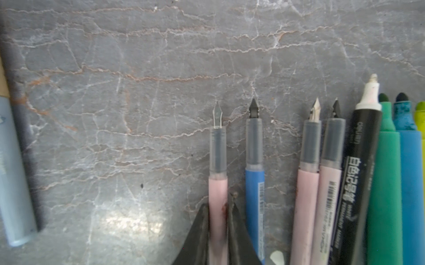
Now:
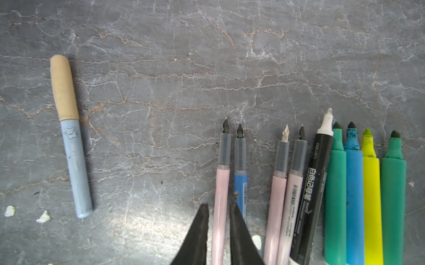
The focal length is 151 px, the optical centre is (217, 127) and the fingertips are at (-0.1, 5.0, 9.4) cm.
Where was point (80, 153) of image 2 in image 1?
[12, 149]
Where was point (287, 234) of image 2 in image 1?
[322, 250]
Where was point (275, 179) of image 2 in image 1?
[303, 175]
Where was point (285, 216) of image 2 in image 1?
[319, 224]
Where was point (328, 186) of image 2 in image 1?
[376, 181]
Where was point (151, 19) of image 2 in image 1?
out of view
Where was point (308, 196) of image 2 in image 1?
[351, 196]
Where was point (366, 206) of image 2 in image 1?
out of view
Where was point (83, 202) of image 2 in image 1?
[18, 222]
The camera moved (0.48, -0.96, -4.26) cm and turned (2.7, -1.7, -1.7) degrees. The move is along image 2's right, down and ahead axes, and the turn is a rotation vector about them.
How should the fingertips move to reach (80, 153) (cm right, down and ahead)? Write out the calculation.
In image 1: (12, 149)
Lens distortion: small
Without the rotation = (12, 149) rotated by (-2.7, 1.7, 1.7) degrees = (22, 149)
Shift in x = 22 − 80 = -58 px
Pixels from centre = 22 − 217 = -195 px
Depth = (focal length × move right − pixels from centre × move ahead) / shift = (151 × 0.48 − (-195) × (-4.26)) / (-58) = (72.48 − 830.7) / (-58) = -758.22 / (-58) = 13.1 cm
Right of the camera = (x − centre x) × depth / focal length = (80 − 217) × 13.1 / 151 = -11.9 cm
Down from the camera = (y − centre y) × depth / focal length = (153 − 127) × 13.1 / 151 = 2.3 cm
From the fingertips = (right, down, depth) − fingertips = (-11.9, 2.3, 13.1) − (-0.1, 5.0, 9.4) = (-11.8, -2.7, 3.7) cm
Would the fingertips close on that exact spot? no
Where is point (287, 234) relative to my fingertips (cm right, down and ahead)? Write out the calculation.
In image 1: (322, 250)
Lens distortion: small
Without the rotation = (322, 250) rotated by (-2.7, 1.7, 1.7) degrees = (329, 269)
Shift in x = 329 − 287 = 42 px
Pixels from centre = 329 − 217 = 112 px
Depth = (focal length × move right − pixels from centre × move ahead) / shift = (151 × 0.48 − 112 × (-4.26)) / 42 = (72.48 − (-477.12)) / 42 = 549.6 / 42 = 13.1 cm
Right of the camera ≈ 6.1 cm
Down from the camera ≈ 8.8 cm
From the fingertips = (right, down, depth) − fingertips = (6.1, 8.8, 13.1) − (-0.1, 5.0, 9.4) = (6.2, 3.8, 3.7) cm
Would the fingertips close on that exact spot? no
